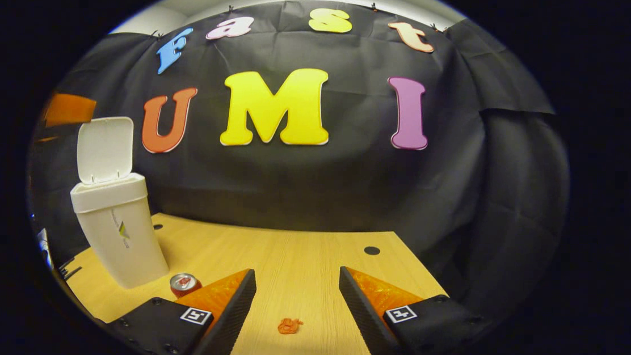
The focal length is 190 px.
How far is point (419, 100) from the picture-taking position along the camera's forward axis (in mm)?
561

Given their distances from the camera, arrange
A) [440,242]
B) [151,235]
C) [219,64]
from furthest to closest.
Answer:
[440,242], [219,64], [151,235]

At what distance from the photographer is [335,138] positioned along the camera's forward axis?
0.58m

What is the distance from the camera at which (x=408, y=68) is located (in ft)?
1.79

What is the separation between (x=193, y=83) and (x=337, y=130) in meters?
0.62

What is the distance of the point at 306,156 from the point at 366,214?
33.2cm

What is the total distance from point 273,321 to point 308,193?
18.17 inches

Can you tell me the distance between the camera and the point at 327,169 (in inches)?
23.47

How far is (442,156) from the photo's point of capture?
0.60 meters

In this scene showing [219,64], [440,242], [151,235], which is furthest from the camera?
[440,242]

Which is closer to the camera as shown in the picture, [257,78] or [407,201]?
[257,78]

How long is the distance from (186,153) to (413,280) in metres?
0.90

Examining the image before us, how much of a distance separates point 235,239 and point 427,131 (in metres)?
0.83

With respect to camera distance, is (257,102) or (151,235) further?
(257,102)

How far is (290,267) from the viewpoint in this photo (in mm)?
440

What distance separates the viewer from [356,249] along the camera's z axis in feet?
1.82

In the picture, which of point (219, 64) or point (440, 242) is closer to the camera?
point (219, 64)

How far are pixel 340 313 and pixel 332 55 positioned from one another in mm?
873

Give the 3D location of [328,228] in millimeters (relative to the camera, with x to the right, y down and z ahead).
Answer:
(53, 219, 671)

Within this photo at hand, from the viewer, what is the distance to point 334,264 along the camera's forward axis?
1.533 feet

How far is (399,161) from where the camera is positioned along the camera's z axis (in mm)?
603

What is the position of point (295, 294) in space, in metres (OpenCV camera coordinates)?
(-0.038, 0.299, 0.331)

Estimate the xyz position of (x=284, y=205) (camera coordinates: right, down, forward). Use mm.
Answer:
(-112, 114, 637)
